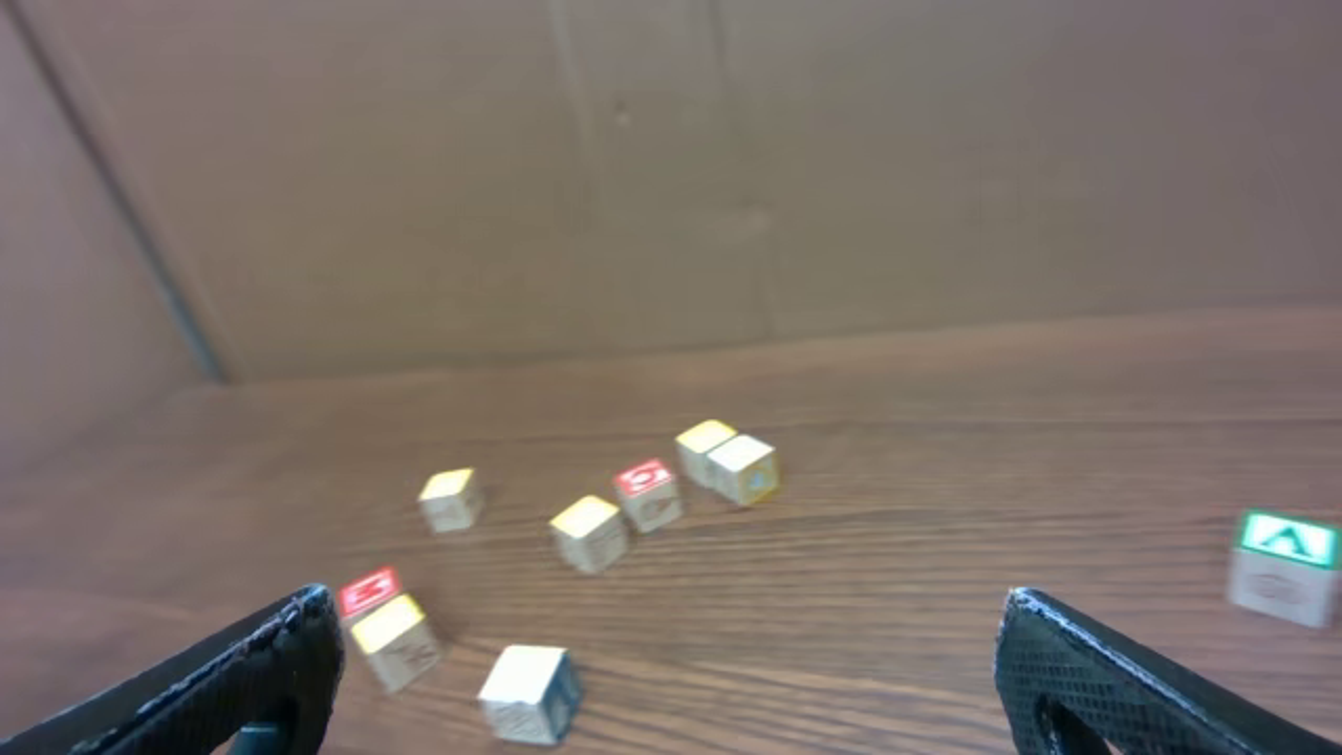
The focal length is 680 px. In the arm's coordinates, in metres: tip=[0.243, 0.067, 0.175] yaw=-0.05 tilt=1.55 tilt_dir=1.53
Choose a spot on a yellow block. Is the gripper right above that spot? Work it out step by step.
Yellow block: at (388, 621)
Going straight down, the gripper lands: below the picture
Offset right in the picture ≈ -0.188 m
Offset up in the picture ≈ 0.194 m
Picture right, in the arm's axes = (cos(yaw), sin(yaw)) = (cos(-0.05), sin(-0.05)) = (0.999, -0.050)
Picture up, in the arm's axes = (-sin(yaw), cos(yaw)) = (0.050, 0.999)
Move = offset right × picture right + offset up × picture up = -0.188 × (0.999, -0.050) + 0.194 × (0.050, 0.999) = (-0.178, 0.203) m
Target = tip + move = (0.243, 0.067) + (-0.178, 0.203) = (0.065, 0.270) m
Length of the move = √((-0.178)² + 0.203²) = 0.270 m
Lined up (within 0.02 m)? 0.270 ≥ 0.02, so no
